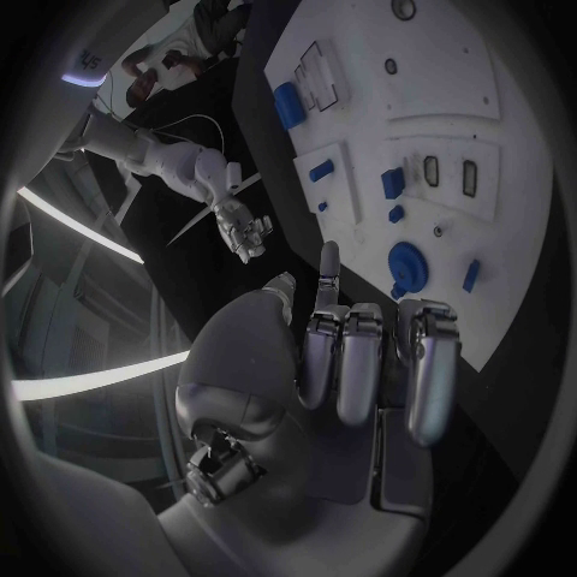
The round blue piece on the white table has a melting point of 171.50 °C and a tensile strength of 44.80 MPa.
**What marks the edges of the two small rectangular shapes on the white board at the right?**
dark outlines

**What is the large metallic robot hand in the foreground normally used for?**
gripping and handling objects

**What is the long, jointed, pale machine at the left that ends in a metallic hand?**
a robot arm

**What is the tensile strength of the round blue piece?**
44.80 MPa

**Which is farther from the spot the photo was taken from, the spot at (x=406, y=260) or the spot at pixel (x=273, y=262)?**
the spot at pixel (x=273, y=262)

